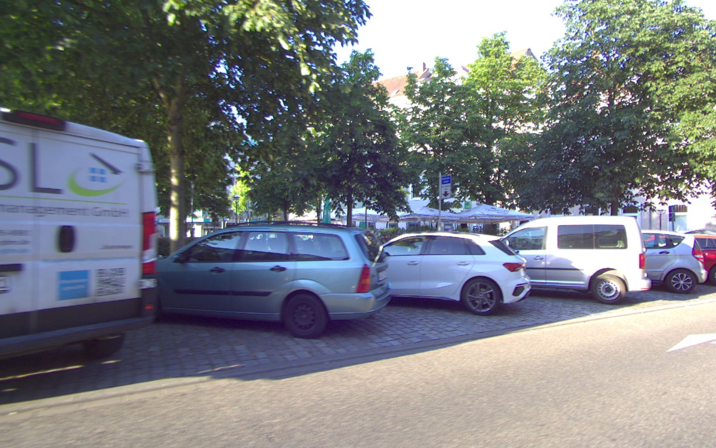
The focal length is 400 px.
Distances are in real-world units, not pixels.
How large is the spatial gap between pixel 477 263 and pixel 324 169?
11641 mm

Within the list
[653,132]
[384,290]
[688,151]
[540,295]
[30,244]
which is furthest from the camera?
[653,132]

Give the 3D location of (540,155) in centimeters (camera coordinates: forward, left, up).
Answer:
(1581, -727, 263)

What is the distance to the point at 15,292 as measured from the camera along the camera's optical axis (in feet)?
10.5

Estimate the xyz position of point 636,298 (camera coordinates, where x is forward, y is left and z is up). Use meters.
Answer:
(8.59, -6.06, -1.55)

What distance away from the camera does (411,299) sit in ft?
26.5

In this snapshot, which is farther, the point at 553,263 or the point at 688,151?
the point at 688,151

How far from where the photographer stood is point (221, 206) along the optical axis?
3509 centimetres

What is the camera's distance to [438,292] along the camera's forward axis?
23.7 ft

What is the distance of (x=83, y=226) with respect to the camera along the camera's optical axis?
143 inches

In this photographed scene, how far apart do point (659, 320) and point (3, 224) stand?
28.6 feet

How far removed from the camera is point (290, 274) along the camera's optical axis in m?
5.42

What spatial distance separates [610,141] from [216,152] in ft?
45.3

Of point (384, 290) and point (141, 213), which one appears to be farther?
point (384, 290)

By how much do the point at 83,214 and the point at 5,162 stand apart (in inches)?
25.4

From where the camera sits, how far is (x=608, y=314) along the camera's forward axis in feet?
23.4

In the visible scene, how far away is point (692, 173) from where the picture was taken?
47.1ft

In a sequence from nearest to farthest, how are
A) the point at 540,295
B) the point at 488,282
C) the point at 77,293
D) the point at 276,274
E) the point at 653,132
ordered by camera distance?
the point at 77,293, the point at 276,274, the point at 488,282, the point at 540,295, the point at 653,132

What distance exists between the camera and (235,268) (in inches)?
220

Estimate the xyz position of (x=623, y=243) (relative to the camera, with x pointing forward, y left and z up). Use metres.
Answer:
(8.24, -5.55, -0.40)

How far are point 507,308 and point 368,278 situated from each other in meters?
3.40

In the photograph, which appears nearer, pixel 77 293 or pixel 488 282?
pixel 77 293

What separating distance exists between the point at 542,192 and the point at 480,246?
29.6 feet
